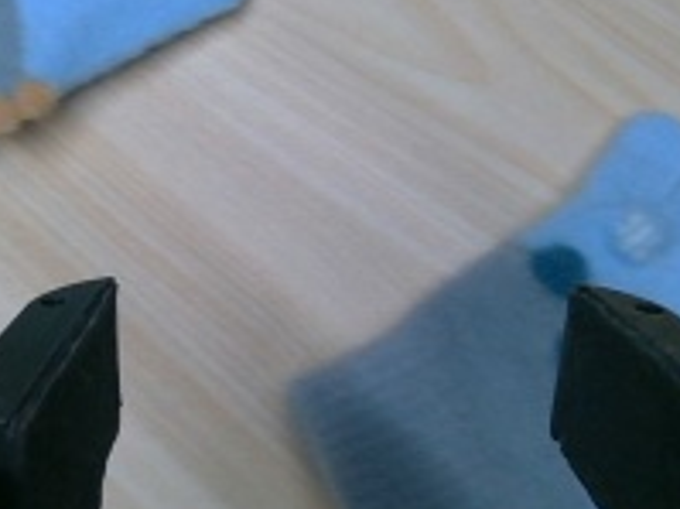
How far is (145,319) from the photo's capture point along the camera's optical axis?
16.8 centimetres

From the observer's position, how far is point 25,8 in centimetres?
18.1

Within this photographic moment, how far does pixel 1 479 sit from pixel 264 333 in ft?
0.345

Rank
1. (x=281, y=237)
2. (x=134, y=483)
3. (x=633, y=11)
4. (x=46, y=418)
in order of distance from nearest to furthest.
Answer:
1. (x=46, y=418)
2. (x=134, y=483)
3. (x=281, y=237)
4. (x=633, y=11)

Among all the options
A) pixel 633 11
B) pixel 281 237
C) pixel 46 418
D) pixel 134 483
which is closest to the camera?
pixel 46 418

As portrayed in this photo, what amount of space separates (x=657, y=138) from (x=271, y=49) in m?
0.097

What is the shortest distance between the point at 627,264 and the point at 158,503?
113 millimetres

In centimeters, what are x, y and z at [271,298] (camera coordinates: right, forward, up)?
(-1.6, 17.1, -1.0)

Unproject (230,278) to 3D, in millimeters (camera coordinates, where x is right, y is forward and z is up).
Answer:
(-26, 172, -6)

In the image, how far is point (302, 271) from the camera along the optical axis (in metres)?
0.173

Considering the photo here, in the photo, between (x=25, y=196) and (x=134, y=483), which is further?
(x=25, y=196)

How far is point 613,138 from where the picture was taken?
0.188 meters

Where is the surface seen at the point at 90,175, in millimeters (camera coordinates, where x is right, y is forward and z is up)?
(-62, 179, 19)

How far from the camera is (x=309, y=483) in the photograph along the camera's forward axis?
0.517ft

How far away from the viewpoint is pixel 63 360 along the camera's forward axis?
3.02 inches

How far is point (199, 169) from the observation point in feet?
0.592

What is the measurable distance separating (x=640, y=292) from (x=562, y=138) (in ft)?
0.144

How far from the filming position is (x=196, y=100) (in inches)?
7.36

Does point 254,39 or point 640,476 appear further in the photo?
point 254,39

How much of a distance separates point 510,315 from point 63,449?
0.106 m

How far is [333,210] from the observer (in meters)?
0.179

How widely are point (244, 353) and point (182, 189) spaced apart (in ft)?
0.142
